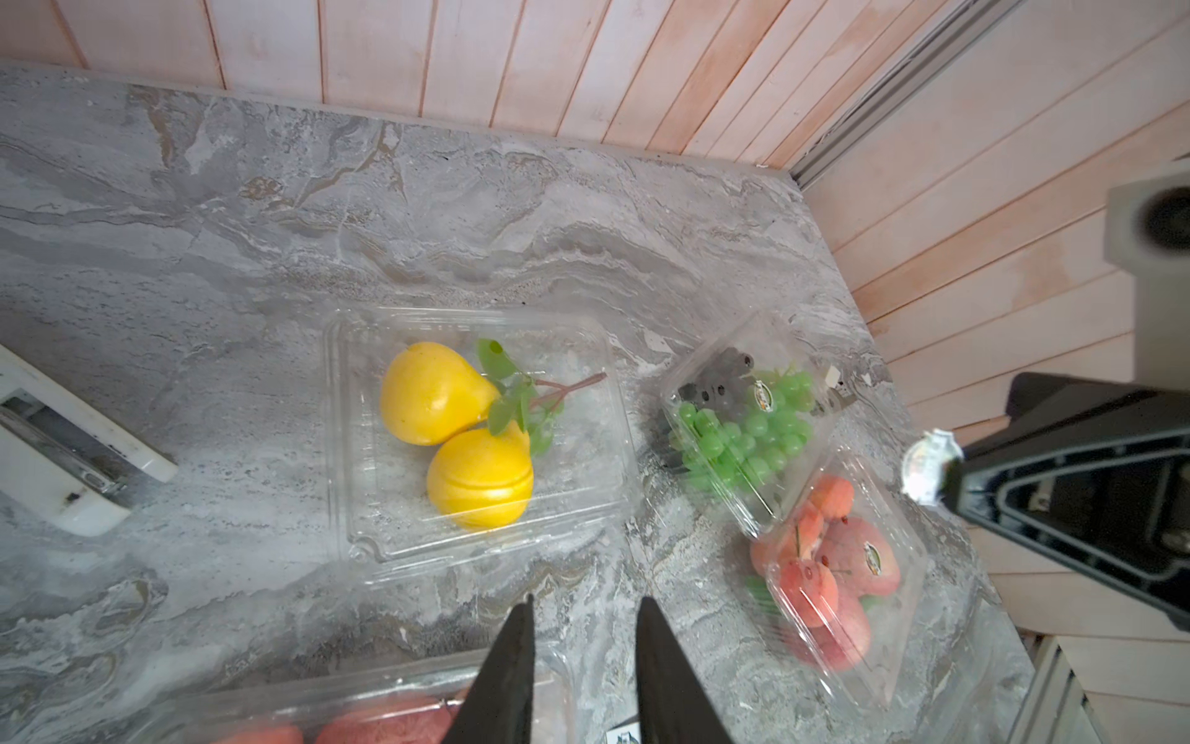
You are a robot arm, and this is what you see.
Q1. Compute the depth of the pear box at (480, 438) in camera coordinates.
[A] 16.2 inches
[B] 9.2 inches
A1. B

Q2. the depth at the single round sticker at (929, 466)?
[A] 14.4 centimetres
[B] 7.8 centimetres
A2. A

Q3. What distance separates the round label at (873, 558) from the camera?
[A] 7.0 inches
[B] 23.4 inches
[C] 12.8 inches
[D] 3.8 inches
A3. C

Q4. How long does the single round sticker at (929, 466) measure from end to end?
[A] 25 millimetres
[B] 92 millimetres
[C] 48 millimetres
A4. A

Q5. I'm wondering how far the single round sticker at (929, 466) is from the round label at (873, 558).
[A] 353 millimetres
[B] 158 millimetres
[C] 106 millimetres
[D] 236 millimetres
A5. D

